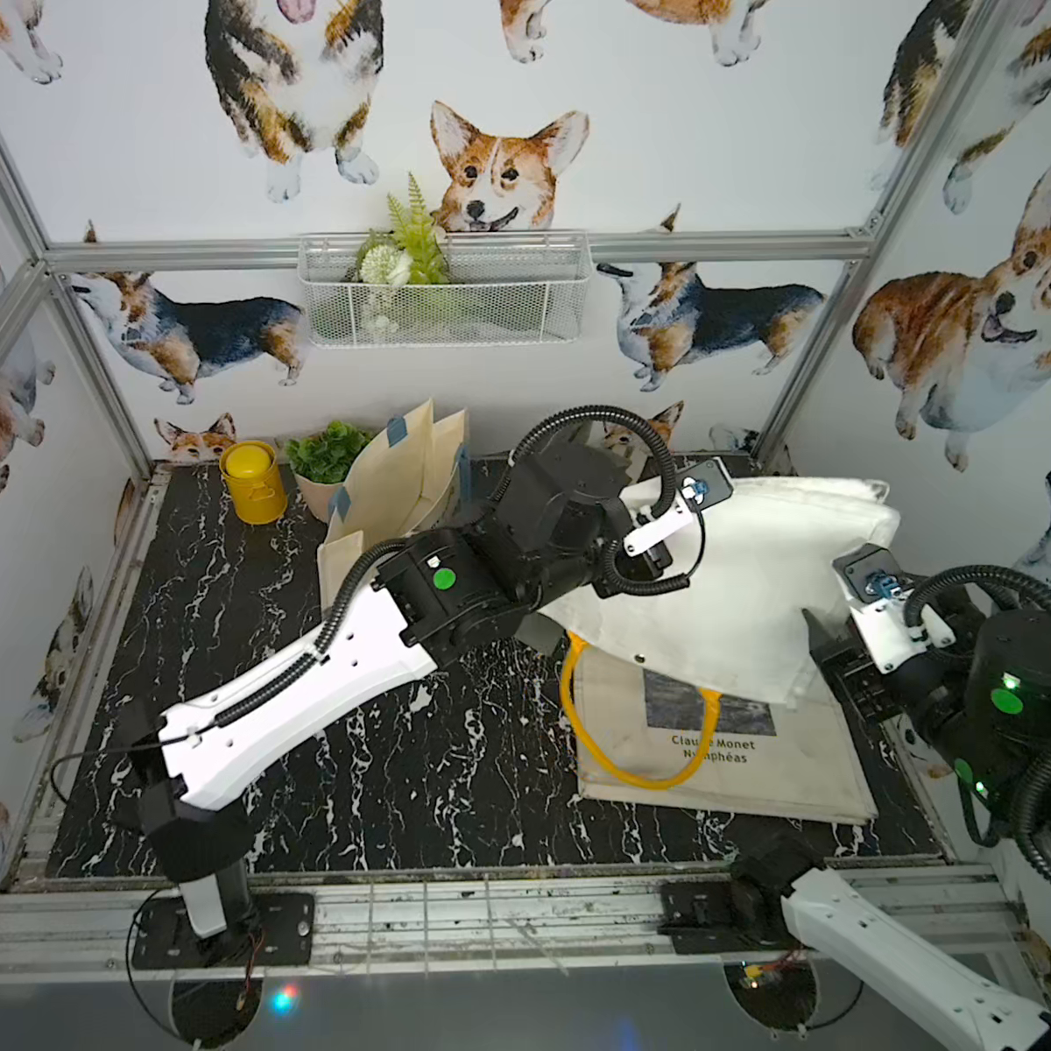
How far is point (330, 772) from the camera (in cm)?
87.3
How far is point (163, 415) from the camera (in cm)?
118.6
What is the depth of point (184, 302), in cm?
101.6
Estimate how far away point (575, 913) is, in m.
0.769
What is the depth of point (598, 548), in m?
0.492
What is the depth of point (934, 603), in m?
0.489
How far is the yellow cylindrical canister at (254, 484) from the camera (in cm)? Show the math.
Actual size ≈ 15.0 cm
Endpoints: (244, 442), (264, 525)
Apparent size = √((264 − 244)² + (525 − 442)²) = 85 px
Focal length ≈ 650 px
Distance from the camera = focal length × actual size ÷ apparent size = 650 × 15.0 ÷ 85 = 114.7 cm
